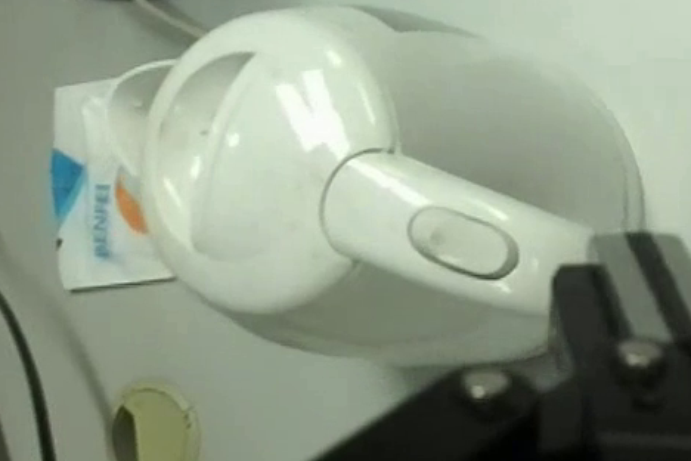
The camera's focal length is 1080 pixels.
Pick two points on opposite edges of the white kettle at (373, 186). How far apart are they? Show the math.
Physical size ≈ 13.6 cm
Opposite edges: (349, 357), (398, 17)
Size in pixels = sqrt((398 - 349)^2 + (357 - 17)^2) = 344 px
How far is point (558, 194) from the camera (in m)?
0.472
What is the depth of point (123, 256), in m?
0.725
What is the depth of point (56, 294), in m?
0.746
